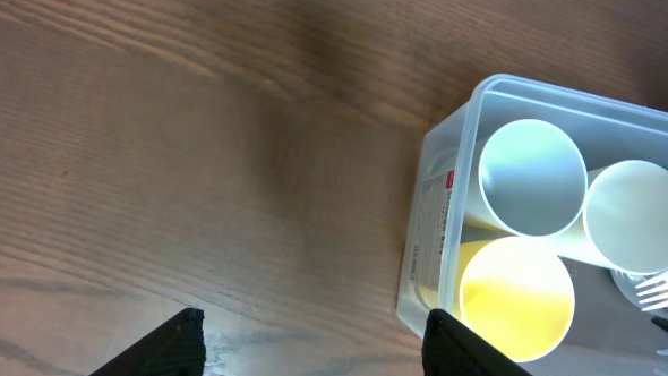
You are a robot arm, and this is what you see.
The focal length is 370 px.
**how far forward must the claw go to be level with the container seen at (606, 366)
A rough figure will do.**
6 in

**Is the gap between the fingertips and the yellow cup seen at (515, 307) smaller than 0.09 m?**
no

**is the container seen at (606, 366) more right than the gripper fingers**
yes

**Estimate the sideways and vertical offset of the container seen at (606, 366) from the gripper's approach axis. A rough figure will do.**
10 in to the right, 8 in down

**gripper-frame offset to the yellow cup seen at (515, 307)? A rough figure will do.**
5 in to the right, 4 in down, 4 in forward

